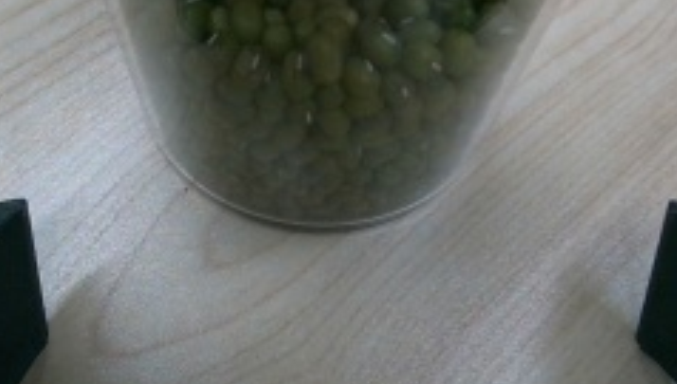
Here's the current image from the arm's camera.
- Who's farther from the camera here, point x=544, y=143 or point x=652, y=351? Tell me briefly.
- Point x=544, y=143, I'd say.
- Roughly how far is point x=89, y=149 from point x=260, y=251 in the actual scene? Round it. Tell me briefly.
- ~4cm
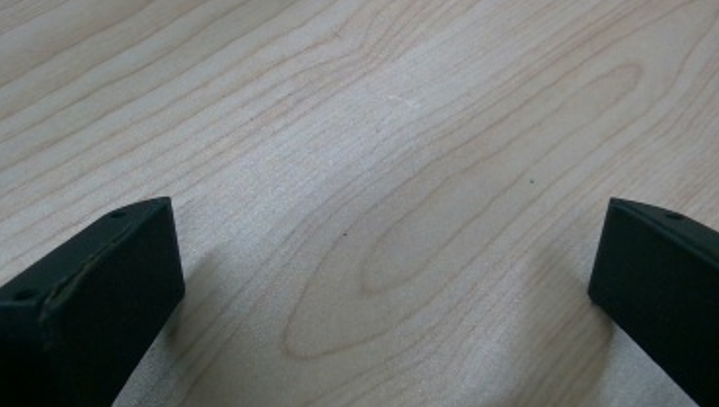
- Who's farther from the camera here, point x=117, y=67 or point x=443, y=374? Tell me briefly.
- Point x=117, y=67, I'd say.
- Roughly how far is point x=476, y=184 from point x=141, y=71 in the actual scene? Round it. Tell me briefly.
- ~12cm
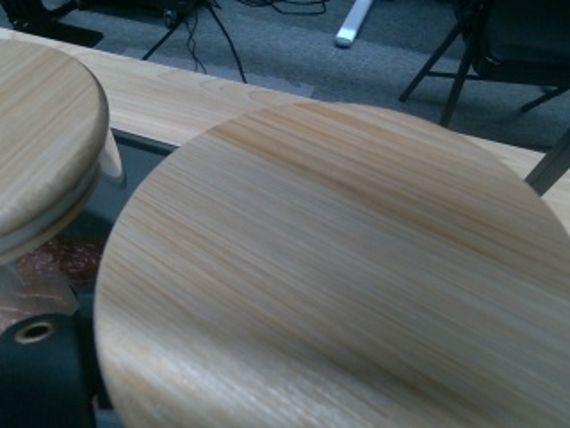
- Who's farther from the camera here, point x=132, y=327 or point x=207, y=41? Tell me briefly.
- Point x=207, y=41, I'd say.
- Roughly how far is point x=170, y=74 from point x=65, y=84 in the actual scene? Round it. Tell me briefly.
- ~30cm
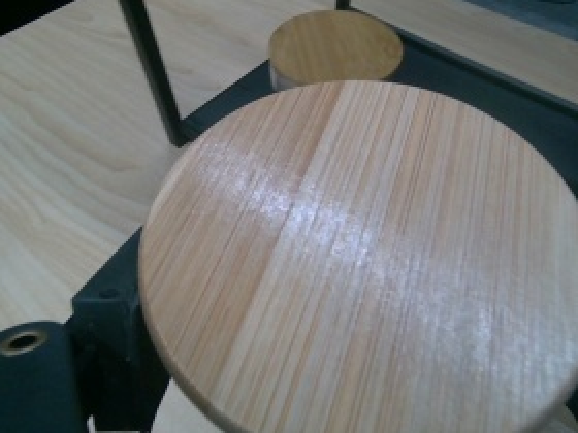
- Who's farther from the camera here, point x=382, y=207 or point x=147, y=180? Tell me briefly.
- Point x=147, y=180, I'd say.
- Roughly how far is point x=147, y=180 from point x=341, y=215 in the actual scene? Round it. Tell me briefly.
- ~26cm
